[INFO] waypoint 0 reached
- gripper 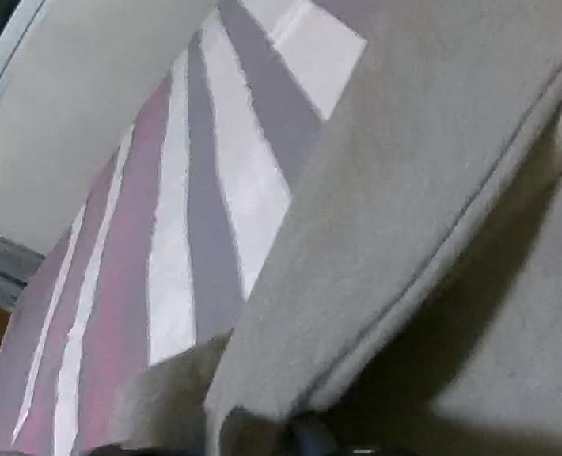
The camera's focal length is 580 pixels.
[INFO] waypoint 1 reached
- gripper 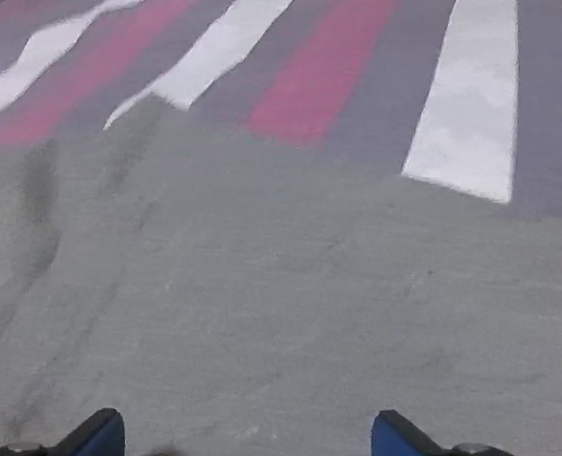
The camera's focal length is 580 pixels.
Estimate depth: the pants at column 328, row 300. 22.6 cm or so.
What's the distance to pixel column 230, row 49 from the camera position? That's 46.1 cm.
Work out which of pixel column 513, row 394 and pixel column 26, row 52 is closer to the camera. Pixel column 513, row 394 is closest.
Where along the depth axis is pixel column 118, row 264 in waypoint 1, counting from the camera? About 25.6 cm from the camera.
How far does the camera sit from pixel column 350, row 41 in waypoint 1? About 44.4 cm.
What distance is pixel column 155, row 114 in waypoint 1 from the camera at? The depth is 34.4 cm.
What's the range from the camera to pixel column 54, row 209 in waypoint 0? Looks like 206.5 cm.
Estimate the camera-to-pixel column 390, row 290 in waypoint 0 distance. Pixel column 390, row 290 in waypoint 0 sits about 14.7 cm away.
